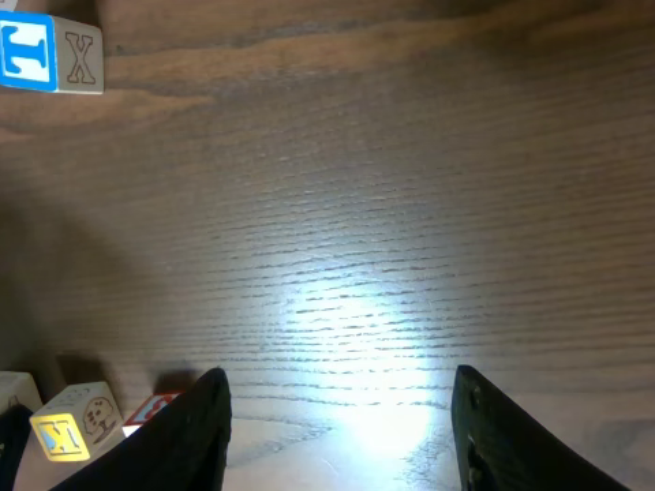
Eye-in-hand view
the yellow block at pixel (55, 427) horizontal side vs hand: Left.
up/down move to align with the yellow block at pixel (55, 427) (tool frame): Down 12.2cm.
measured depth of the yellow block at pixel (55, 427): 24.2cm.
